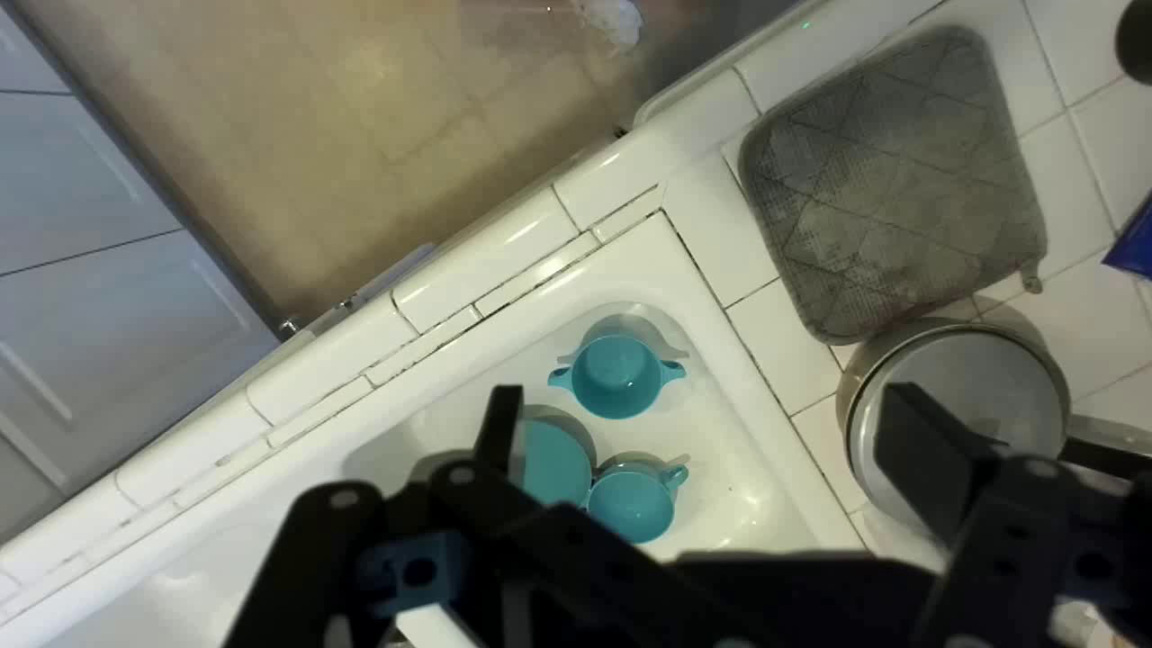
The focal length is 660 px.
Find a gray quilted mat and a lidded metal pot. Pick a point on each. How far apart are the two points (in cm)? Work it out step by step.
Gray quilted mat: pixel (895, 188), depth ≈ 48.9 cm
Lidded metal pot: pixel (998, 382), depth ≈ 47.3 cm
Offset across the image ≈ 15.7 cm
Depth offset = 48.9 − 47.3 = 1.6 cm
Total distance = √(offset across the image² + depth offset²) = √(15.7² + 1.6²) = 15.8 cm
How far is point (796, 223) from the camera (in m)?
0.501
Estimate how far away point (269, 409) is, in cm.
56.3
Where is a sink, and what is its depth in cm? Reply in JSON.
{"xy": [661, 261], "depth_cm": 52.0}
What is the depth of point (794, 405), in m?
0.557
